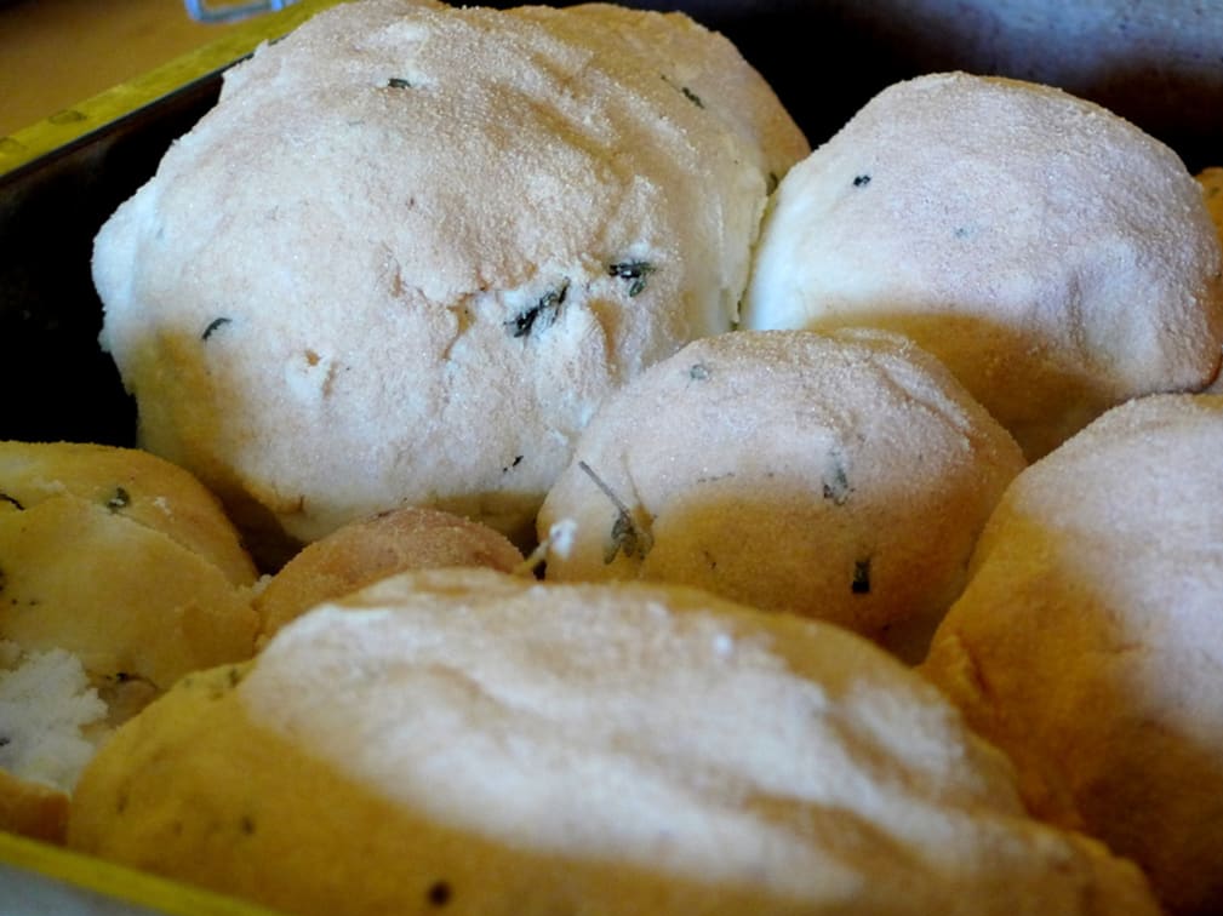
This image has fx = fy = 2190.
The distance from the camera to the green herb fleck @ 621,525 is 33.7 cm.
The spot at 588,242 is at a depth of 37.4 cm.
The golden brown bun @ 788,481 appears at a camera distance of 32.8 cm.
